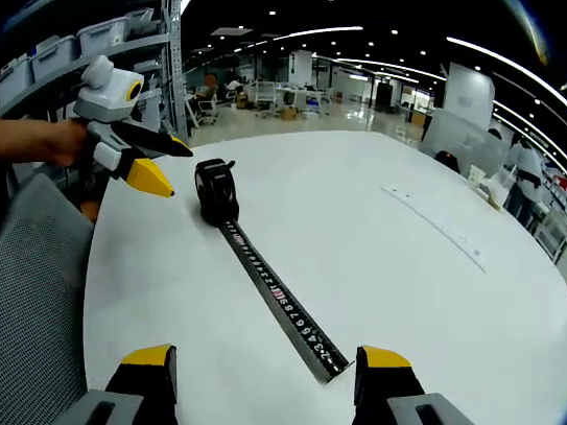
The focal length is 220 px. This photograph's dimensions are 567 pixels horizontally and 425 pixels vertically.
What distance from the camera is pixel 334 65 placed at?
16.380 feet

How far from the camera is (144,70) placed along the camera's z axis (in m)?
1.598

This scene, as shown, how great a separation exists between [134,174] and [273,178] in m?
0.313

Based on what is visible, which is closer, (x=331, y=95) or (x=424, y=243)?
(x=424, y=243)

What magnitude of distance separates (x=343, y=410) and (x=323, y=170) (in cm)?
45.9

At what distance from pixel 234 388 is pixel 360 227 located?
284 mm

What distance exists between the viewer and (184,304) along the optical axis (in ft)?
0.666

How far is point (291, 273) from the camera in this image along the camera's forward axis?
25.2 centimetres

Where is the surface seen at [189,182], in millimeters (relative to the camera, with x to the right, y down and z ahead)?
(-196, -68, 434)

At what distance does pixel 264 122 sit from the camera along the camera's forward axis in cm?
397.0

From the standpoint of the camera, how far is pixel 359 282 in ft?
0.804

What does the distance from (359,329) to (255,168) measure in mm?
392

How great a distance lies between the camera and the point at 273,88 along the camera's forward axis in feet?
14.880

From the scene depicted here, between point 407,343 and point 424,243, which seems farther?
point 424,243

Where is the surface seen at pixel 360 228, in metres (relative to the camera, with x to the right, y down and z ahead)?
(0.122, 0.022, 0.333)

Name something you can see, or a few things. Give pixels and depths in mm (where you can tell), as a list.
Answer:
- tape measure [214,190]: 294 mm
- blade [275,288]: 222 mm
- mesh chair [15,288]

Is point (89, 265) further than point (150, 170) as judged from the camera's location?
Yes

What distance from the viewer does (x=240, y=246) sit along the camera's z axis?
0.891ft
